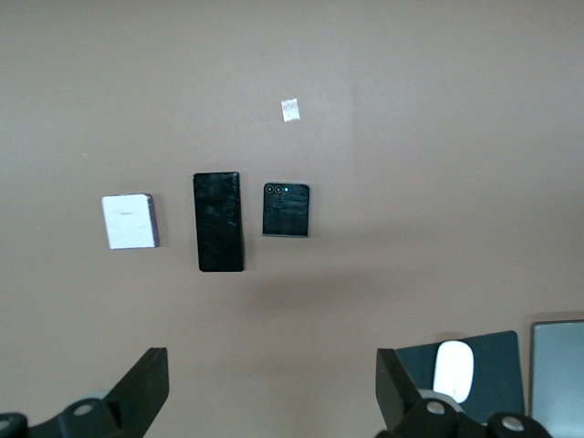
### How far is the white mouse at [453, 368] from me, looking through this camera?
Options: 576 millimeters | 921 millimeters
576 millimeters

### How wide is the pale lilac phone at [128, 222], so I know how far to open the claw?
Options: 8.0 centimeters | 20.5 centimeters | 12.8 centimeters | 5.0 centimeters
8.0 centimeters

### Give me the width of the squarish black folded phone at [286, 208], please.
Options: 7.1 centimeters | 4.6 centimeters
7.1 centimeters

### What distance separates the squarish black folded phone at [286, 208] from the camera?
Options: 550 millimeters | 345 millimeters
550 millimeters

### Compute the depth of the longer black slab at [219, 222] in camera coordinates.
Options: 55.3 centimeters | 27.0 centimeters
55.3 centimeters

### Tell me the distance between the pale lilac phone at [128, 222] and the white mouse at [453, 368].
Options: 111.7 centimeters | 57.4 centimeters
57.4 centimeters

